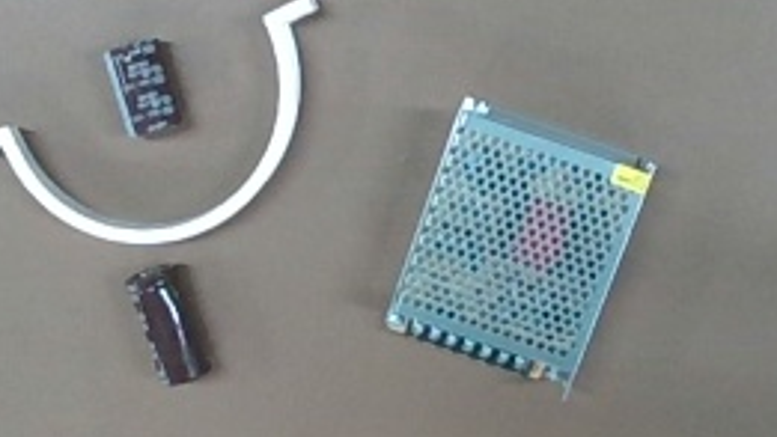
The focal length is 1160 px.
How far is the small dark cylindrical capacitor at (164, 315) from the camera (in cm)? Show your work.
Actual size ≈ 6.2 cm
Endpoints: (151, 269), (184, 381)
Size in pixels = √((184 − 151)² + (381 − 269)²) = 117 px
Depth = focal length × actual size ÷ size in pixels = 1160 × 6.2 ÷ 117 = 61.5 cm
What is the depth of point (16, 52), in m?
0.618
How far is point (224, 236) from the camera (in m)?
0.628
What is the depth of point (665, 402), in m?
0.628
